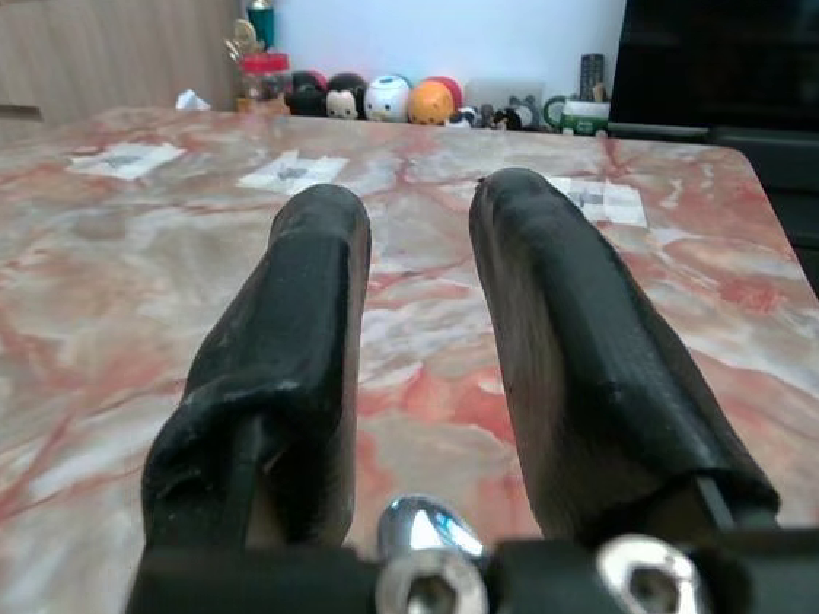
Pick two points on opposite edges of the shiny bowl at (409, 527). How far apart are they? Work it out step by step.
Physical size ≈ 3.9 cm
Edges: (377, 528), (469, 526)
Size in the image = sqrt((469 - 377)^2 + (528 - 526)^2) = 92 px
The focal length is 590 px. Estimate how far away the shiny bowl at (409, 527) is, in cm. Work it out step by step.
Depth = focal length * physical size / size in the image = 590 * 3.9 / 92 = 25.0 cm
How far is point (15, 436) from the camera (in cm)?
30.5
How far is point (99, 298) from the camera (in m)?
0.422
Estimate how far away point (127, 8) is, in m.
1.067
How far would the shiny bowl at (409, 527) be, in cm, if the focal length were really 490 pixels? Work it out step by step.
Depth = focal length * physical size / size in the image = 490 * 3.9 / 92 = 20.8 cm
